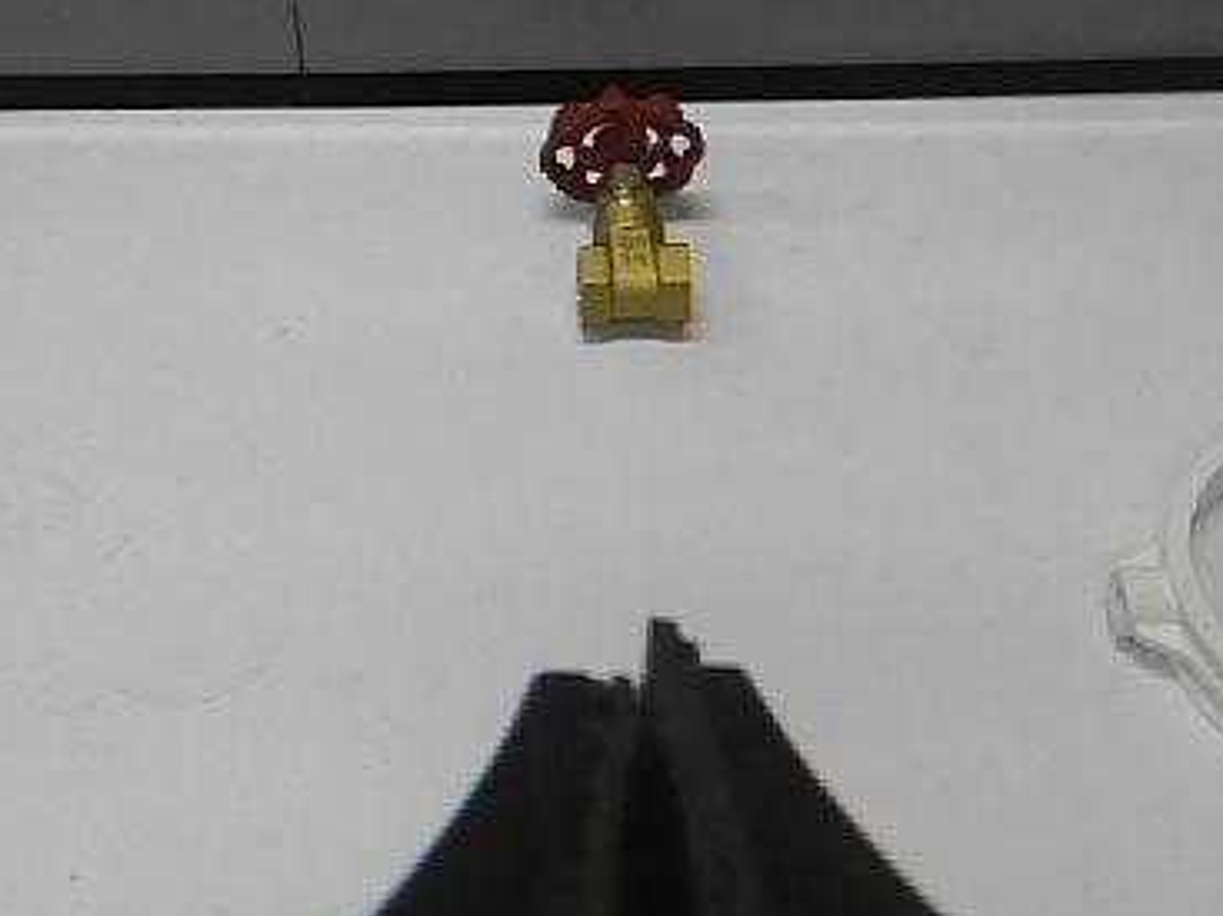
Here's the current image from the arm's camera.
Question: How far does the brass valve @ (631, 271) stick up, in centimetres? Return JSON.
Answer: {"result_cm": 2.6}

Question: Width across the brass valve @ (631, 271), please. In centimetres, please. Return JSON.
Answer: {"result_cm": 2.8}

